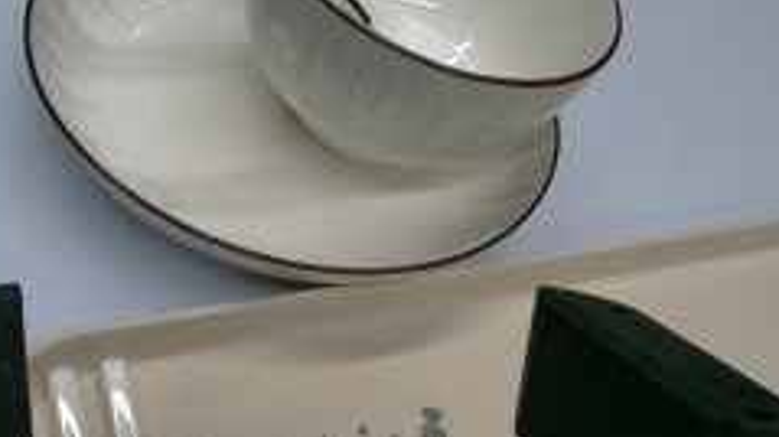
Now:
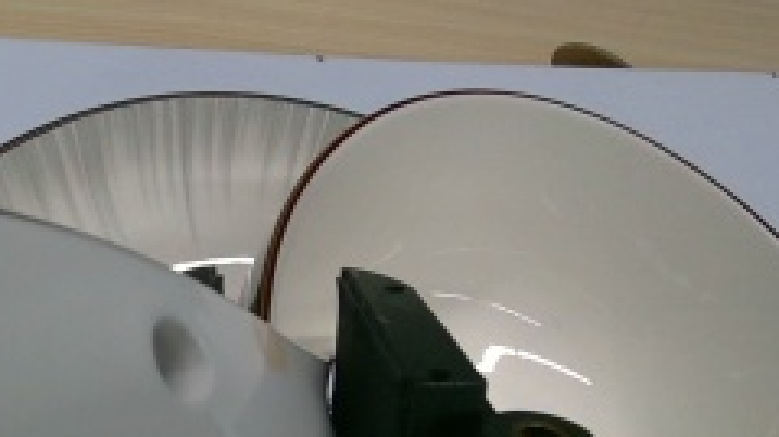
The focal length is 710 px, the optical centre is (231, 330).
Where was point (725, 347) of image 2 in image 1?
out of view
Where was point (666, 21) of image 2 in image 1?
out of view
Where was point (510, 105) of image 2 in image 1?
out of view
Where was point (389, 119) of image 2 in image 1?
out of view
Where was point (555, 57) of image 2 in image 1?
out of view
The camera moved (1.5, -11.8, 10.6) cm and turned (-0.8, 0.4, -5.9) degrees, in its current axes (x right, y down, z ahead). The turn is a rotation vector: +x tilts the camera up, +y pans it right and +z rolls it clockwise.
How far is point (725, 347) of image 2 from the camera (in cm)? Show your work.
Same point in image 1: out of view, so can't triangulate
Depth by eye: about 13.2 cm
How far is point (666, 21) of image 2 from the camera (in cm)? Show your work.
Same point in image 1: out of view, so can't triangulate
Depth by eye: about 34.4 cm
